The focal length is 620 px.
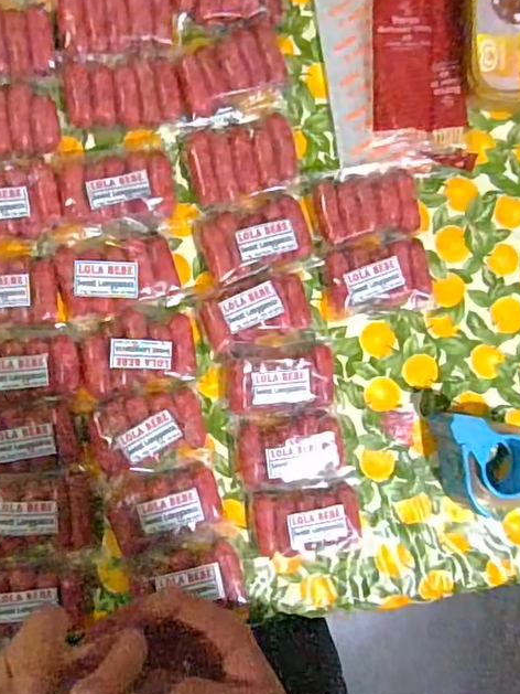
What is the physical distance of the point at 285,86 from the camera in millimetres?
780

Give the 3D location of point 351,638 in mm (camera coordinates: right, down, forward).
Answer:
(221, 701, 1476)

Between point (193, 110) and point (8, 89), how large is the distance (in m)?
0.210

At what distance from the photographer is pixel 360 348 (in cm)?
79.9

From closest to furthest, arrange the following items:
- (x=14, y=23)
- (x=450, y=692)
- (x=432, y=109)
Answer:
1. (x=14, y=23)
2. (x=432, y=109)
3. (x=450, y=692)

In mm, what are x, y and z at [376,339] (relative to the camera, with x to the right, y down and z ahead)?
(150, -10, 805)

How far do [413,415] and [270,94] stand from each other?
1.449 feet

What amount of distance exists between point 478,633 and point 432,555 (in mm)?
836

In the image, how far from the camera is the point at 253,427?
0.743 m

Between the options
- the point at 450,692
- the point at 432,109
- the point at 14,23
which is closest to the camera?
the point at 14,23

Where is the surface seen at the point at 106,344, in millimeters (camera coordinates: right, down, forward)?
(-179, -2, 718)

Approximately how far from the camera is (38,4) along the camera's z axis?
0.735 m

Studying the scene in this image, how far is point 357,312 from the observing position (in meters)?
0.789

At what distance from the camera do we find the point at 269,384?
2.433 feet

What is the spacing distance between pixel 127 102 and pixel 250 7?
0.190 meters

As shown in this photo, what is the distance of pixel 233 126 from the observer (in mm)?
770

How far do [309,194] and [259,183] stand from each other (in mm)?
64

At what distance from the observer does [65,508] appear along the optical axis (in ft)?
2.282

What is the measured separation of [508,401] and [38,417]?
59.6 centimetres

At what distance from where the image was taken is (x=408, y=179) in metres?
0.784

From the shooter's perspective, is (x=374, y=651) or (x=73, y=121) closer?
(x=73, y=121)

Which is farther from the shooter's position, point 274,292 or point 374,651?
point 374,651

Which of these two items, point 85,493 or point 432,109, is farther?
point 432,109
